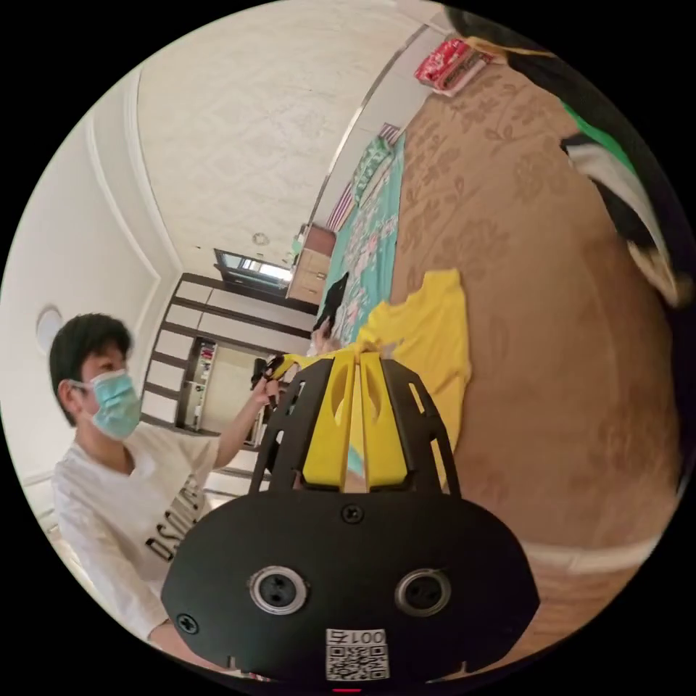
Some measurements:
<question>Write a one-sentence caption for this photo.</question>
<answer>A gripper is held over a bed with clothes on it while a person in a face mask works beside it.</answer>
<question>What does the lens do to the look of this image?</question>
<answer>It gives a round fisheye view with curved lines and black corners.</answer>
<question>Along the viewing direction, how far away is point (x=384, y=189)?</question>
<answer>Maybe 1.1 m.</answer>
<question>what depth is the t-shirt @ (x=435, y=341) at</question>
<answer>0.5 m, roughly.</answer>
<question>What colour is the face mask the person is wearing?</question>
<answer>Light blue-green</answer>
